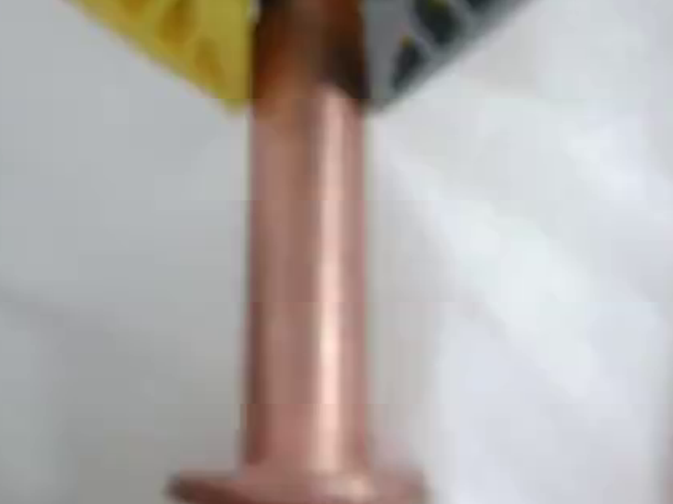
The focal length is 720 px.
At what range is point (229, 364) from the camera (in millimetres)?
144

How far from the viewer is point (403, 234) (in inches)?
5.57

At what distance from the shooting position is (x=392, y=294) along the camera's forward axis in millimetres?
145

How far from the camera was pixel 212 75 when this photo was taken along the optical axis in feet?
0.320

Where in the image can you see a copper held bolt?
[306, 347]

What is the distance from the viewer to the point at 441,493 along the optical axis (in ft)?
0.517
